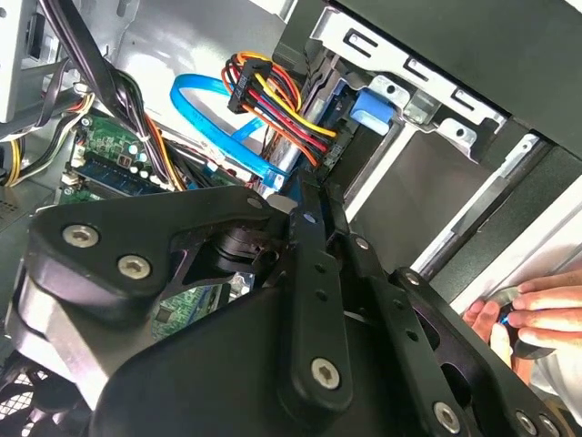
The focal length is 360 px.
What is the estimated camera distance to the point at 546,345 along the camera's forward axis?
34.9cm

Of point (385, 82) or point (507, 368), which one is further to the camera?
point (385, 82)

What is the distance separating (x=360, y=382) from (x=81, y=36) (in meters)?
0.19

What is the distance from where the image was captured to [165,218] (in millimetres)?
86

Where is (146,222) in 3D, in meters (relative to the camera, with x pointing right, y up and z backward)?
(-0.032, -0.001, -0.081)

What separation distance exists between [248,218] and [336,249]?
3.9cm

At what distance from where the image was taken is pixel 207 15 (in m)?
0.27

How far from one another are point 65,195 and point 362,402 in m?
0.34

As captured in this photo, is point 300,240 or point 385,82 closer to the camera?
point 300,240

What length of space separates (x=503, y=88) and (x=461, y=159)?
2.78 inches

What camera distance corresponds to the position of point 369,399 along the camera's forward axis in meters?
0.07

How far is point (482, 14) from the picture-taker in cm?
11.9

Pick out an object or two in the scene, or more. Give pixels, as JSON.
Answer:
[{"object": "flat blue disk wire", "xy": [197, 117]}]

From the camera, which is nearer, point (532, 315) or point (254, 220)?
point (254, 220)

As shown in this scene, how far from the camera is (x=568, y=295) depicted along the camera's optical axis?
33.7cm

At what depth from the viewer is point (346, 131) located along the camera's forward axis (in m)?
0.15

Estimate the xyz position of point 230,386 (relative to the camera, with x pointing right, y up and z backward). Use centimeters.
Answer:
(-1.0, -2.9, -6.0)

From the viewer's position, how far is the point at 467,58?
0.12m
